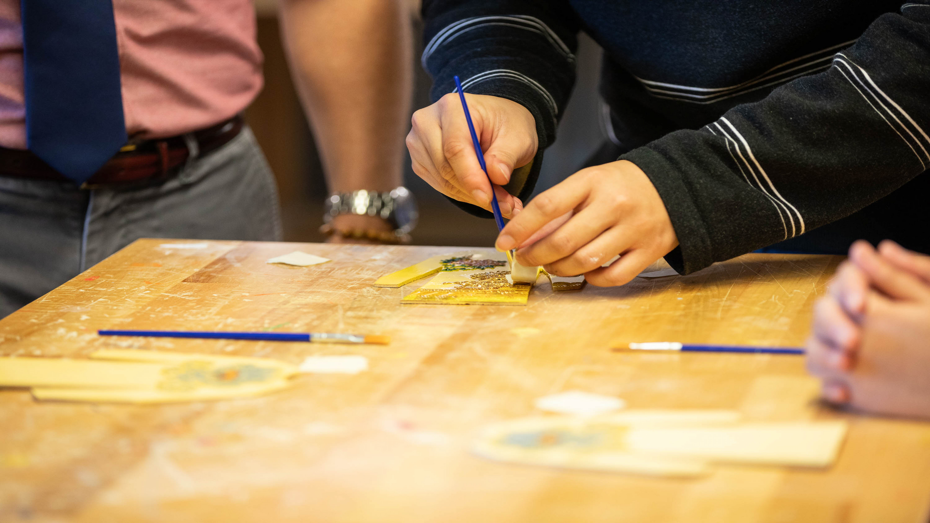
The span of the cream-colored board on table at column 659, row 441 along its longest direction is 161 mm.
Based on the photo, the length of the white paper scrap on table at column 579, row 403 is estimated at 42 mm.
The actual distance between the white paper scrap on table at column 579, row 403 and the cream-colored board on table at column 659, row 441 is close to 49 mm.
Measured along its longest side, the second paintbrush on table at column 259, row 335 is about 162 mm.
